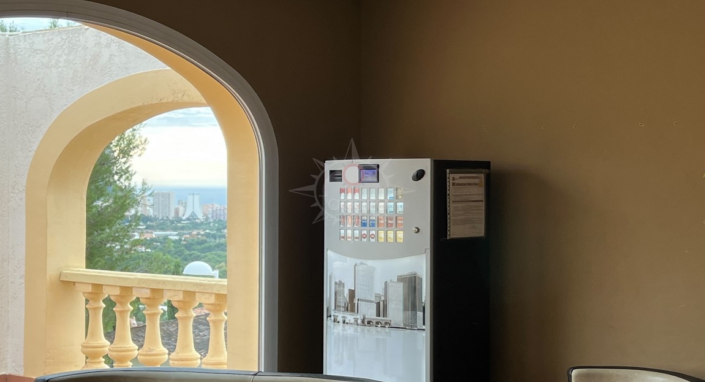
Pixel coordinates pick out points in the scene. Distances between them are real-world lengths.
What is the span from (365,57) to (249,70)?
0.83 metres

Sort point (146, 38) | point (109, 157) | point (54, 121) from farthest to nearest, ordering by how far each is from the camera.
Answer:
1. point (109, 157)
2. point (54, 121)
3. point (146, 38)

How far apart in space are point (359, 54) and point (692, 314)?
2043 mm

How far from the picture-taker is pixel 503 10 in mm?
3033

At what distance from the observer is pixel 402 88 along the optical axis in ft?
11.2

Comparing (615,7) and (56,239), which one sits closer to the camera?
(615,7)

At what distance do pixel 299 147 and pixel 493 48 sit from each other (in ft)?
3.36

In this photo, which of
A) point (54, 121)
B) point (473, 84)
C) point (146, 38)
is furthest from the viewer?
point (54, 121)

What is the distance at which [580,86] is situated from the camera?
2.80 metres

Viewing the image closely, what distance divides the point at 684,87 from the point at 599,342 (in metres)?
1.08

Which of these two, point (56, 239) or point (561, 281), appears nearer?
point (561, 281)

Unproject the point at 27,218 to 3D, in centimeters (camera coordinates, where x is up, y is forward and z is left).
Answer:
(-20, 488, 240)

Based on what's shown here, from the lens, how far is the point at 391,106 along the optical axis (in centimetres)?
346

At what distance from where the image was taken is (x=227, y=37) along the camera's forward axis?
113 inches

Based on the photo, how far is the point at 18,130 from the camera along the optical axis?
497 cm

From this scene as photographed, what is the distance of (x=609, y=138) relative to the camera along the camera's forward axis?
273 centimetres

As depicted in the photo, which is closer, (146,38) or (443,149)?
(146,38)

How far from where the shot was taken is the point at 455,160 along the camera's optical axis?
2.76 m

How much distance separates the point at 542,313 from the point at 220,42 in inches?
72.4

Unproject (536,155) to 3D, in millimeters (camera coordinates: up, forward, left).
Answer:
(157, 2922, -815)

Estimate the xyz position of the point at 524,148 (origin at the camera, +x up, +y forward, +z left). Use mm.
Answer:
(192, 2961, -771)

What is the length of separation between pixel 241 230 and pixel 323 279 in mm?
577

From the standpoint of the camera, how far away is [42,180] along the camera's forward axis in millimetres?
4823
